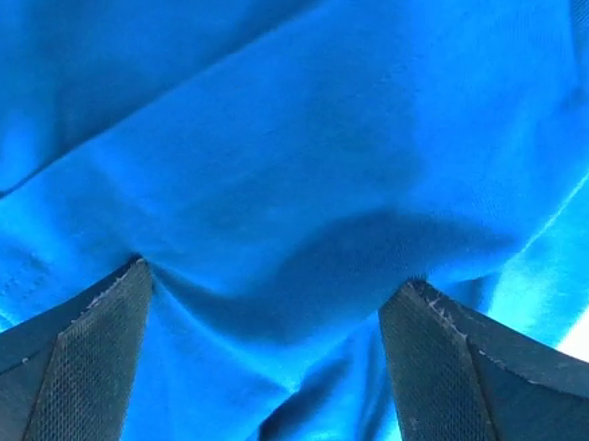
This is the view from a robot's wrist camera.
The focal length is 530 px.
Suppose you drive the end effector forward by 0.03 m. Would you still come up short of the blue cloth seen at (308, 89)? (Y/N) N
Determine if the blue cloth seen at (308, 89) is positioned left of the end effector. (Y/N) N
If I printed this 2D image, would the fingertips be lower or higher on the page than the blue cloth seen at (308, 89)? lower
